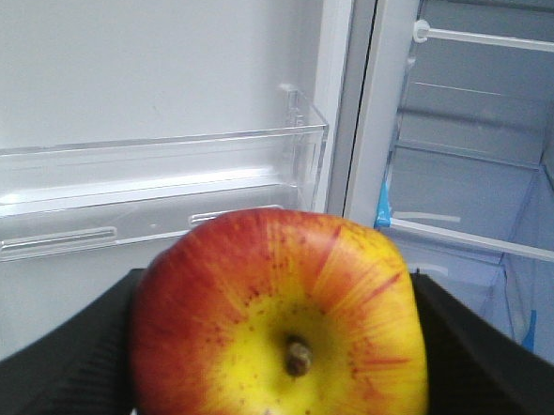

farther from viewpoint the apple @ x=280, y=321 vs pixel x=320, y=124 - pixel x=320, y=124
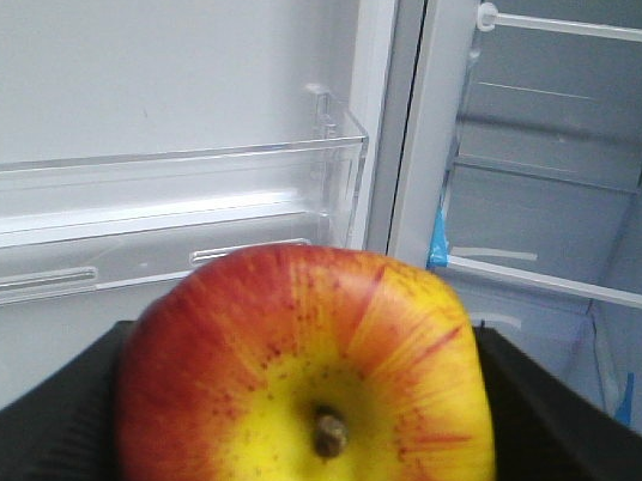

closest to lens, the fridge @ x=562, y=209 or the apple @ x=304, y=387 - the apple
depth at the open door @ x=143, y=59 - 37.3cm
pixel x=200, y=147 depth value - 41.9cm
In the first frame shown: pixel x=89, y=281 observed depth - 44.1cm
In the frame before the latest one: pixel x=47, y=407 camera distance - 6.5cm
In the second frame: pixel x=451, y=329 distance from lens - 9.7cm
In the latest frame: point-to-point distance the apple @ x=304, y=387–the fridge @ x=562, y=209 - 109.7cm
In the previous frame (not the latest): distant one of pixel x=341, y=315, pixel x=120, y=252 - pixel x=120, y=252
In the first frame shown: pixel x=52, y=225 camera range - 37.0cm
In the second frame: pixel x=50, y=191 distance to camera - 38.2cm
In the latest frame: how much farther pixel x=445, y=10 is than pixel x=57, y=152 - 6.5cm
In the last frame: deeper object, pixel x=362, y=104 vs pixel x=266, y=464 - pixel x=362, y=104
